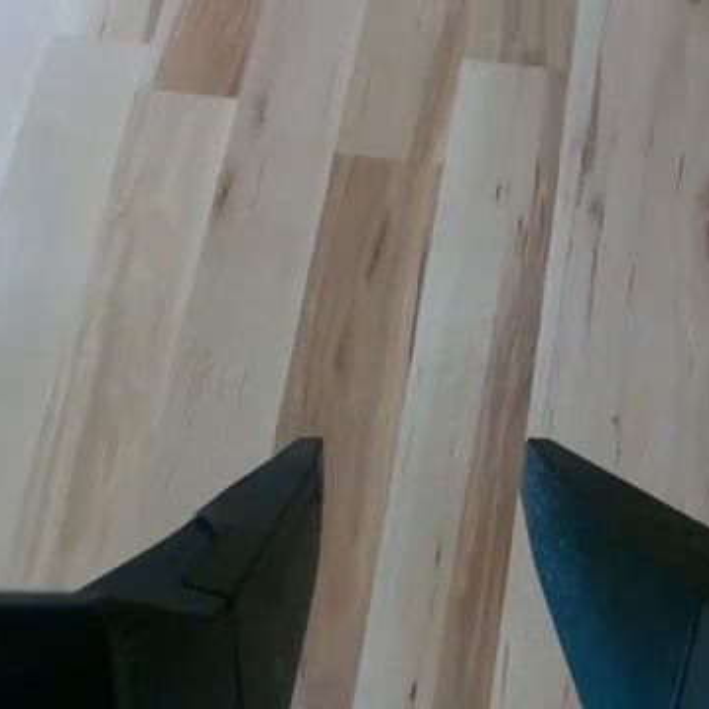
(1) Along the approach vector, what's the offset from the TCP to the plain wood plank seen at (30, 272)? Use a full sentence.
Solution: The approach depth from the fingertips to the plain wood plank seen at (30, 272) is about 151 mm.
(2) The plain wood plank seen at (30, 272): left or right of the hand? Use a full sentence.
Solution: Relative to the gripper, the plain wood plank seen at (30, 272) is on the left.
